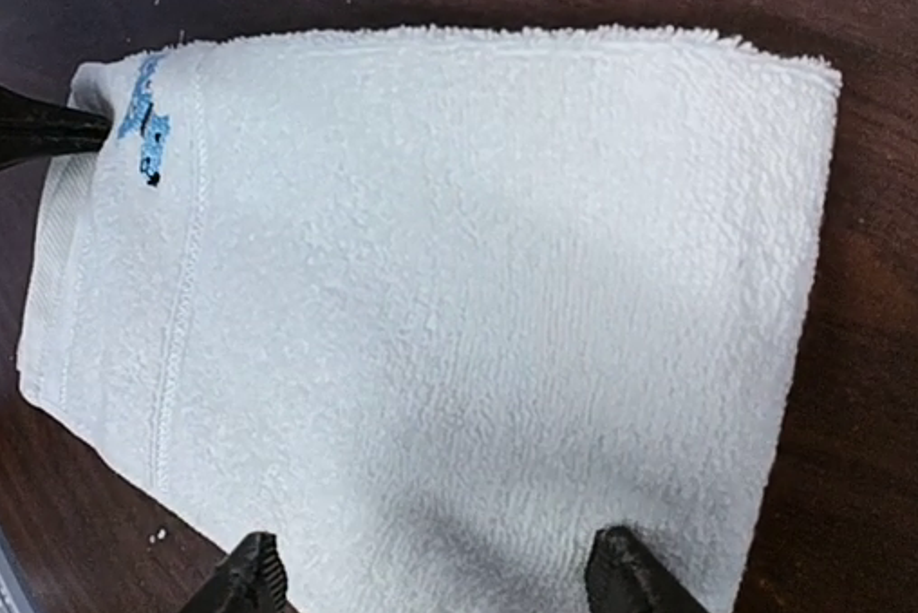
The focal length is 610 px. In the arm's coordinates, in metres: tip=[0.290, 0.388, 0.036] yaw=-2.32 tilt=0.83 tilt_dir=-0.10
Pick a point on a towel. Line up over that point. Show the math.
Towel: pixel (429, 306)
Spot straight below the gripper: (473, 546)
Gap right in the picture ≈ -0.008 m
Gap up in the picture ≈ 0.045 m
Picture right, in the arm's axes = (cos(yaw), sin(yaw)) = (cos(-2.32), sin(-2.32)) = (-0.681, -0.732)
Picture up, in the arm's axes = (-sin(yaw), cos(yaw)) = (0.732, -0.681)
Move = gap right × picture right + gap up × picture up = -0.008 × (-0.681, -0.732) + 0.045 × (0.732, -0.681) = (0.038, -0.025) m
Target = tip + move = (0.290, 0.388) + (0.038, -0.025) = (0.328, 0.363) m
Length of the move = √(0.038² + (-0.025)²) = 0.045 m
Lined up to begin with (within 0.02 m)? 0.045 ≥ 0.02, so no
